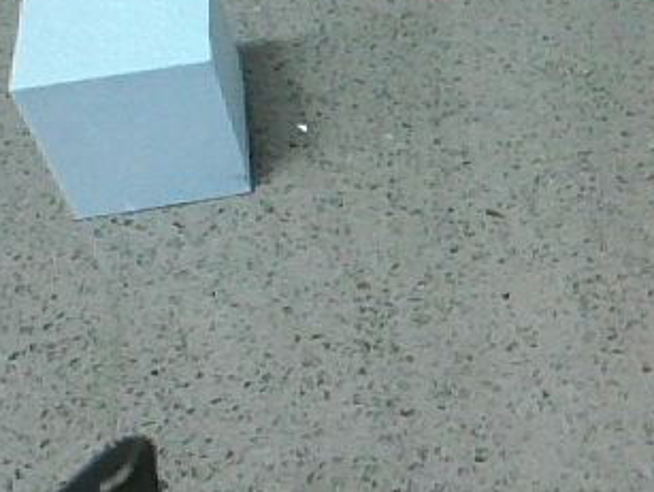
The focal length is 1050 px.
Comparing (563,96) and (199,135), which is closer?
(199,135)

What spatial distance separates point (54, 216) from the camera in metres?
0.371

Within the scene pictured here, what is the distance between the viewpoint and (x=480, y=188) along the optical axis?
13.72 inches

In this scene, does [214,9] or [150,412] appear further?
[214,9]

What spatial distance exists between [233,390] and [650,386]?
0.397 feet

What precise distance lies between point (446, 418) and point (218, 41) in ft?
0.465

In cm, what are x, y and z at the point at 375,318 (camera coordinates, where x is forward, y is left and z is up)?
(32.3, -1.5, -2.2)

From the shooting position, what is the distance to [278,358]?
31.9 centimetres

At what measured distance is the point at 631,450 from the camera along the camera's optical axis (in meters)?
0.282

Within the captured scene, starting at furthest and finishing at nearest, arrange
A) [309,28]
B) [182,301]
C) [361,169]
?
[309,28] → [361,169] → [182,301]

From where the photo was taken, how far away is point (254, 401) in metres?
0.311

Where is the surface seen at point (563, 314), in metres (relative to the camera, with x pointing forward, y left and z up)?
(0.312, -0.071, -0.021)

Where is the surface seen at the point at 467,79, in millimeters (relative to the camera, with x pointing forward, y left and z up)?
(383, -52, 61)

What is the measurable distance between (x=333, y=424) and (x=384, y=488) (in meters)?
0.025

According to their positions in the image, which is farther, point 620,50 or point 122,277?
point 620,50

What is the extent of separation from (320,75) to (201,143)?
7.1 centimetres

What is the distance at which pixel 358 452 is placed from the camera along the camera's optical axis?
29.4 centimetres

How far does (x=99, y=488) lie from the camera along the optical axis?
0.101m

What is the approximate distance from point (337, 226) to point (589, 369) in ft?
0.317

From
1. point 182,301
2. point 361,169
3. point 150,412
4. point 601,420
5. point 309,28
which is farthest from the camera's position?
point 309,28

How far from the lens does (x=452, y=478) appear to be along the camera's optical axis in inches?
11.23

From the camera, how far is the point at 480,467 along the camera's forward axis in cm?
28.6

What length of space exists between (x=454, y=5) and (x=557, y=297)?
0.147 metres
